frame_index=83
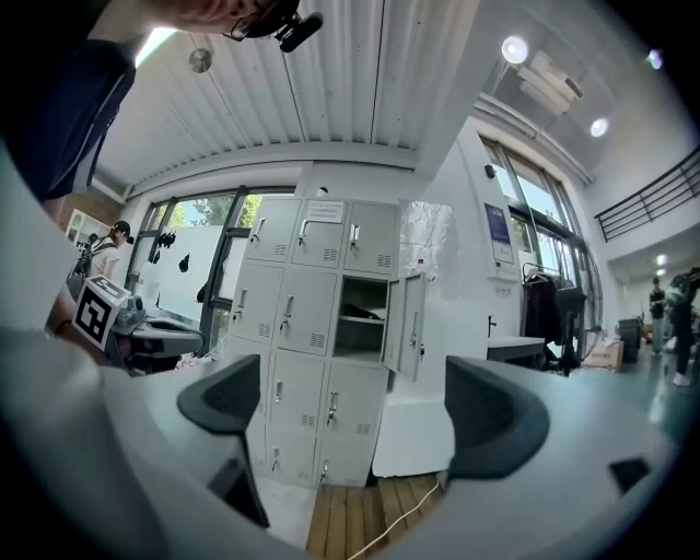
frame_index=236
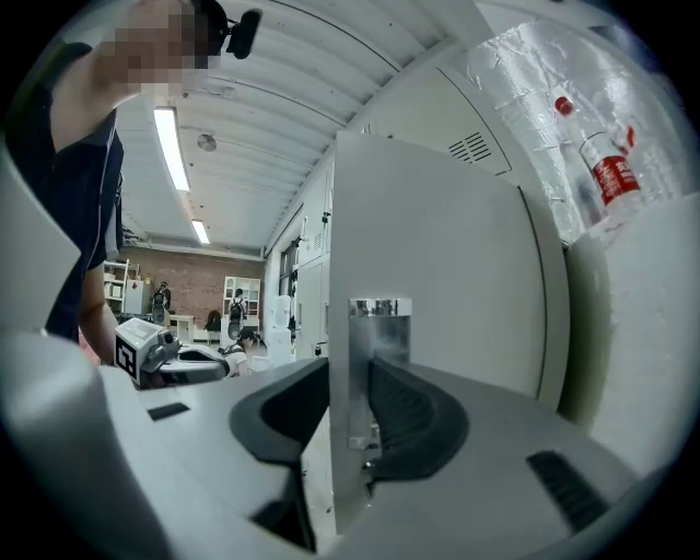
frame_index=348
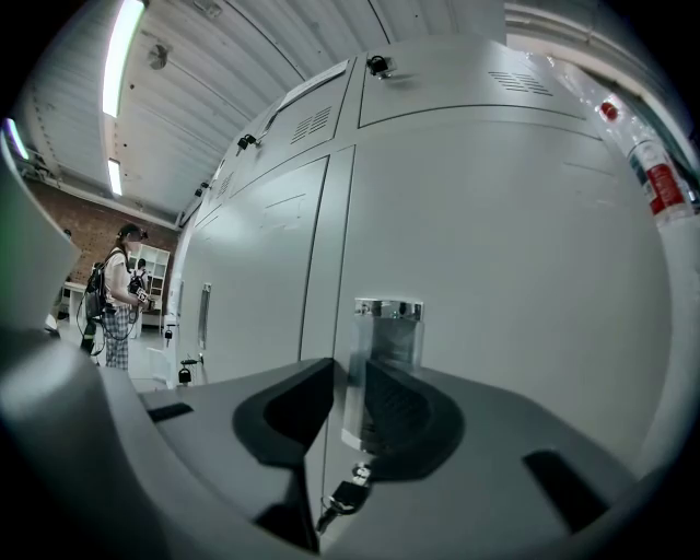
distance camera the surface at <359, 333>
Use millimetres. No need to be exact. 101 mm
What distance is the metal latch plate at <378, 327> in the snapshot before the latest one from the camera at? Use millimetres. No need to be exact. 105 mm
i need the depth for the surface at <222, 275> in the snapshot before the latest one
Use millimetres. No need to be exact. 3927 mm
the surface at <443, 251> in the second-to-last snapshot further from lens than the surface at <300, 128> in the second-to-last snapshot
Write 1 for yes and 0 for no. 0
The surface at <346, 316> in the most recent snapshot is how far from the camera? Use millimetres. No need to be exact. 108 mm
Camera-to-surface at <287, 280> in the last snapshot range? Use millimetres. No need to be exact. 140 mm
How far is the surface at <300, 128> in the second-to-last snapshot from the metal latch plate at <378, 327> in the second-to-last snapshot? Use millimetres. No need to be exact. 2044 mm
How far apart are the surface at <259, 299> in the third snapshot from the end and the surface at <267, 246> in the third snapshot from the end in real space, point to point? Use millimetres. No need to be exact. 305 mm
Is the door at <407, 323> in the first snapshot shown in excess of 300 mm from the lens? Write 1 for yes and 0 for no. 1
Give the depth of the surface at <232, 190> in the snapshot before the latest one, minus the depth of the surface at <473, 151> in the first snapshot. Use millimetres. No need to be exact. 475 mm
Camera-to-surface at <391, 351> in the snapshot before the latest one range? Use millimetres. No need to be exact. 105 mm
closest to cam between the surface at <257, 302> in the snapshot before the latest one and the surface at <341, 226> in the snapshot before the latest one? The surface at <341, 226> in the snapshot before the latest one
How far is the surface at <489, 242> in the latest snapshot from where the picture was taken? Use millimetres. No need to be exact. 76 mm
